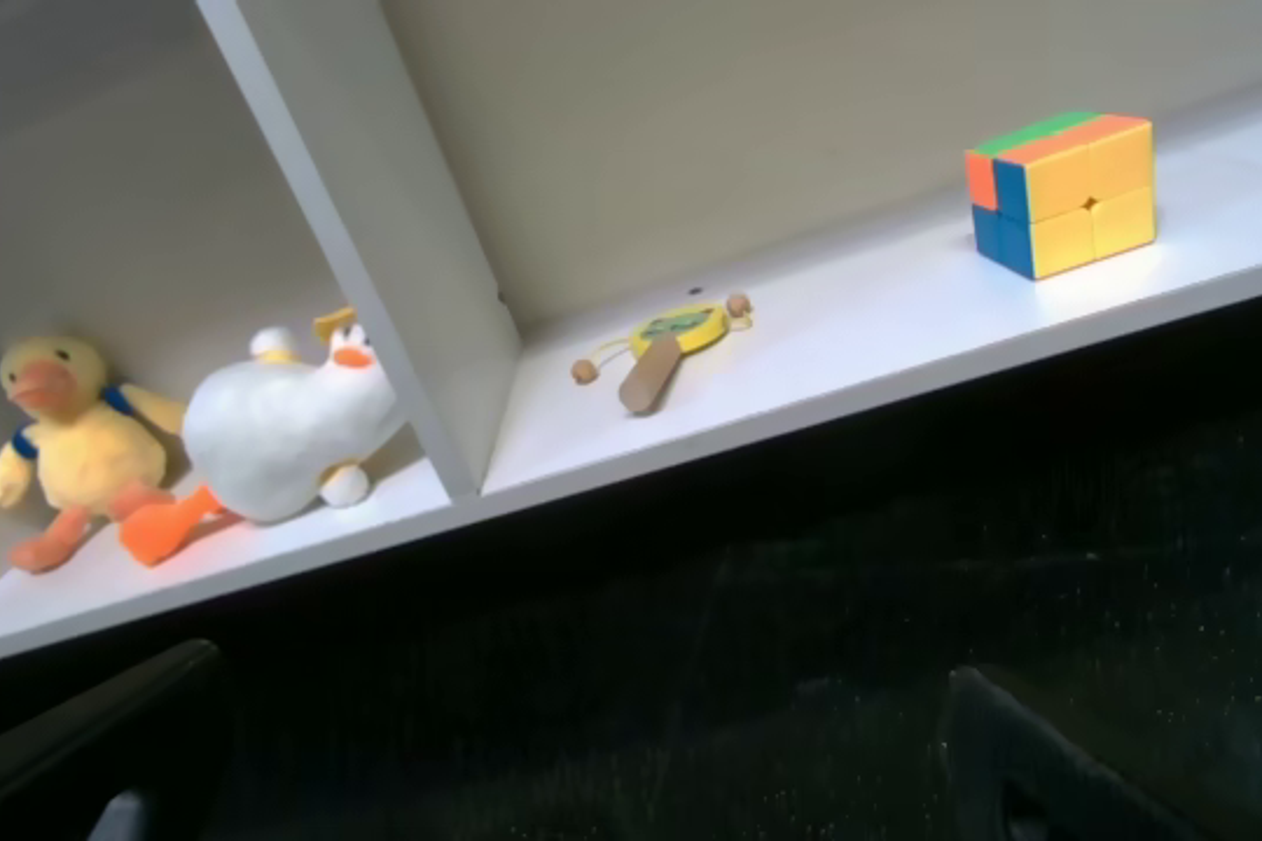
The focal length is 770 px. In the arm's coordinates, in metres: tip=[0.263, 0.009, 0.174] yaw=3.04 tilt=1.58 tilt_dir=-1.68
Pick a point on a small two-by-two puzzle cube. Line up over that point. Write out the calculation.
Small two-by-two puzzle cube: at (1064, 174)
Spot straight below the gripper: below the picture
Error right in the picture ≈ 0.176 m
Error up in the picture ≈ 0.243 m
Picture right, in the arm's axes = (cos(yaw), sin(yaw)) = (cos(3.04), sin(3.04)) = (-0.995, 0.101)
Picture up, in the arm's axes = (-sin(yaw), cos(yaw)) = (-0.101, -0.995)
Move = error right × picture right + error up × picture up = 0.176 × (-0.995, 0.101) + 0.243 × (-0.101, -0.995) = (-0.200, -0.224) m
Target = tip + move = (0.263, 0.009) + (-0.200, -0.224) = (0.063, -0.215) m
Length of the move = √((-0.200)² + (-0.224)²) = 0.300 m
Lined up before the move (within 0.02 m)? 0.300 ≥ 0.02, so no
